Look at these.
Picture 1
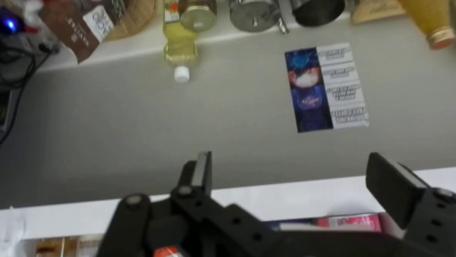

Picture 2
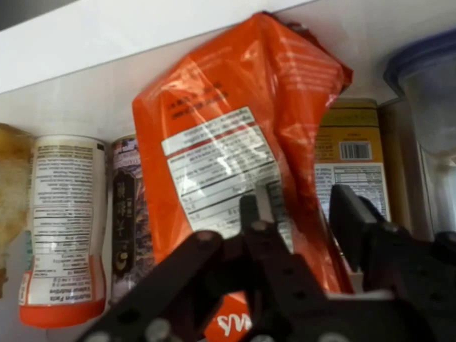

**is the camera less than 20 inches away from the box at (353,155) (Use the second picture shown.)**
Yes

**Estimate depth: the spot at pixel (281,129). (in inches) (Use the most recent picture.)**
6.2 inches

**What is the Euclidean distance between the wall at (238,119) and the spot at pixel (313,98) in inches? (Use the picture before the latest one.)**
6.0 inches

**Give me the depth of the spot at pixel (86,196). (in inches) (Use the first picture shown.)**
22.3 inches

